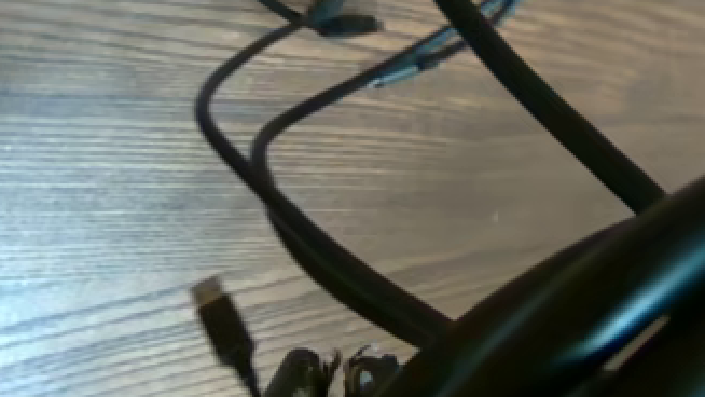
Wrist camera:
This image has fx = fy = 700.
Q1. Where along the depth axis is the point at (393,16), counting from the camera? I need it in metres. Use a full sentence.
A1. The point at (393,16) has a depth from the camera of 0.335m.

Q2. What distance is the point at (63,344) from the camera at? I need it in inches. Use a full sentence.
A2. Seen from the camera, the point at (63,344) lies at a depth of 13.2in.

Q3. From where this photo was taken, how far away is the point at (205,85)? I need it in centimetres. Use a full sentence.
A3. The distance between the lens and the point at (205,85) is 30.8cm.

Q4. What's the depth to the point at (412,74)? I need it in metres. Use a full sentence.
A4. The point at (412,74) lies at roughly 0.355m from the camera.

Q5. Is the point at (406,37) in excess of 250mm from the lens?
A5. Yes.

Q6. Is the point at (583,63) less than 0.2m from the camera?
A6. No.

